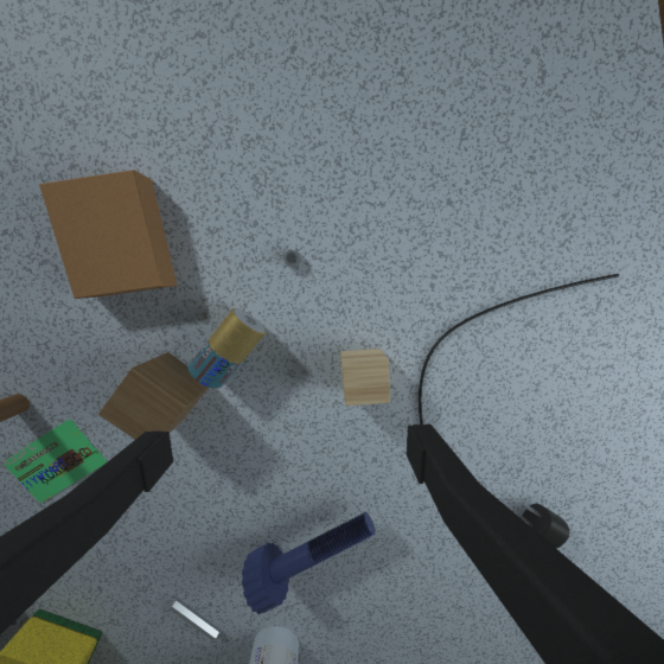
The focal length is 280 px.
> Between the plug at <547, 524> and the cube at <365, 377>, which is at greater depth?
I'd go with the plug.
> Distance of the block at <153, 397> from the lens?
Somewhere near 207mm.
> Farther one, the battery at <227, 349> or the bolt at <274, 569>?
The more distant is the bolt.
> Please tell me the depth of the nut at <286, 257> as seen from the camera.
228mm or so.
